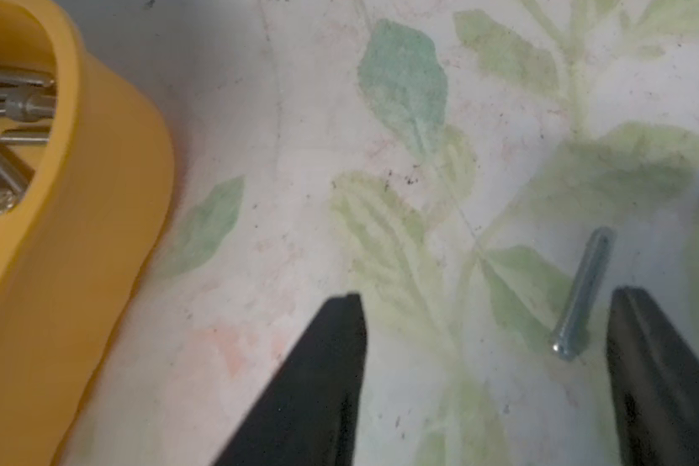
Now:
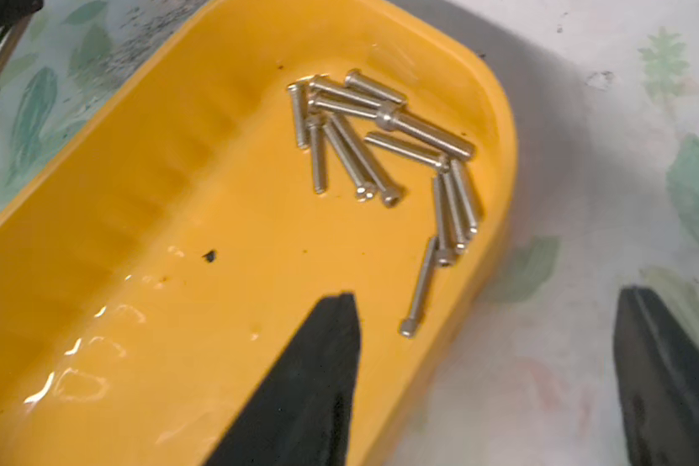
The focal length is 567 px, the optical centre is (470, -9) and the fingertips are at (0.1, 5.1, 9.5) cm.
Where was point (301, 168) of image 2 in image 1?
out of view
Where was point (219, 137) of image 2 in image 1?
out of view
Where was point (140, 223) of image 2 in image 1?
out of view
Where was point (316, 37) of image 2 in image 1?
out of view
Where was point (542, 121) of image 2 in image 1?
[220, 55]
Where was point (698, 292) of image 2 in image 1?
[393, 184]
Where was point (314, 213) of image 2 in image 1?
out of view
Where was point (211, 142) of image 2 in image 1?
out of view
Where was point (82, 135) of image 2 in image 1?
out of view
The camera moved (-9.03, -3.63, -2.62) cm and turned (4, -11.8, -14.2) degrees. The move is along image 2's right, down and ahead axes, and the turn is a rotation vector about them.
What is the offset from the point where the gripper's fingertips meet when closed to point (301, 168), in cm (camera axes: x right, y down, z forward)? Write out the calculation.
In image 1: out of view, so can't triangulate
Depth by eye ≈ 27.5 cm
Right of the camera ≈ -8.2 cm
Down from the camera ≈ 8.0 cm
Offset = (right, down, depth) - fingertips = (-8.2, 8.0, 27.5) - (0.1, 5.1, 9.5) = (-8.3, 2.9, 18.0) cm
Between the fingers? no
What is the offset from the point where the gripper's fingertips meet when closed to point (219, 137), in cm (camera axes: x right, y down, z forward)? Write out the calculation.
In image 1: out of view, so can't triangulate
Depth by eye ≈ 28.2 cm
Right of the camera ≈ -12.6 cm
Down from the camera ≈ 6.8 cm
Offset = (right, down, depth) - fingertips = (-12.6, 6.8, 28.2) - (0.1, 5.1, 9.5) = (-12.7, 1.7, 18.7) cm
Between the fingers? no
